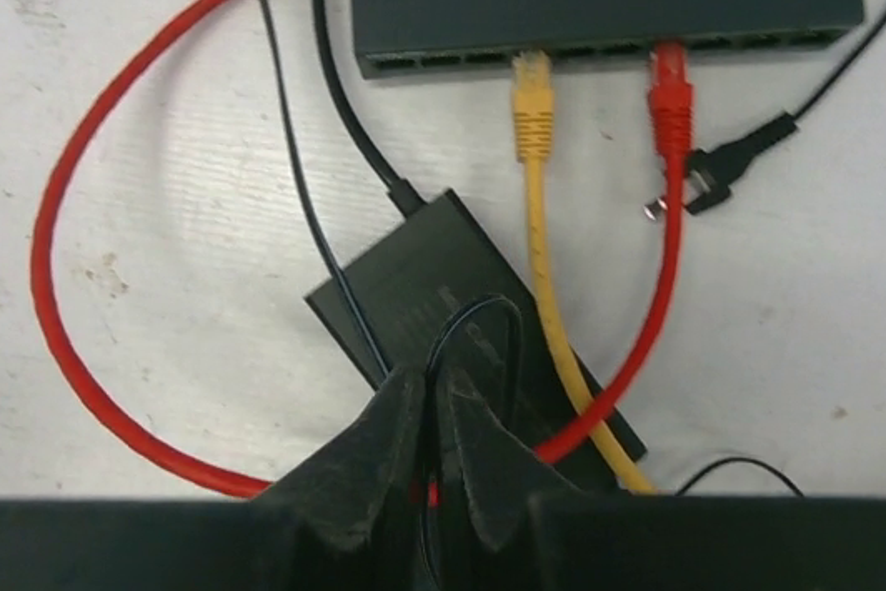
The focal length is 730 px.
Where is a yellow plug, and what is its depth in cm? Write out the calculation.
Pixel: (533, 97)
Edge pixels: (532, 52), (532, 160)
Size in pixels = 160 - 52 = 108 px
Actual size ≈ 3.5 cm
Depth = focal length × actual size / size in pixels = 730 × 3.5 / 108 = 23.7 cm
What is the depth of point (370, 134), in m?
0.255
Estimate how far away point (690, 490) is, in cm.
26.4
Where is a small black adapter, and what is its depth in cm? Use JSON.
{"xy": [435, 265], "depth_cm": 22.3}
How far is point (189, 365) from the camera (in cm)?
26.1
